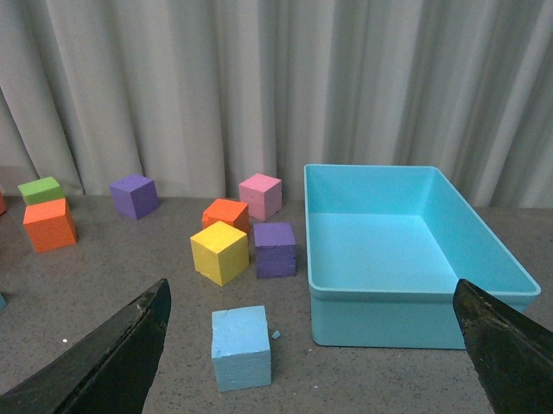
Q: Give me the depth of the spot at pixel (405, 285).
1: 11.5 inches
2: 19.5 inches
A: 2
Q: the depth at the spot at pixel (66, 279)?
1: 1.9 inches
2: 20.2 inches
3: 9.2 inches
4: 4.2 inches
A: 2
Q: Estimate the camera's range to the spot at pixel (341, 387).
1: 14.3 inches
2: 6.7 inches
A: 1
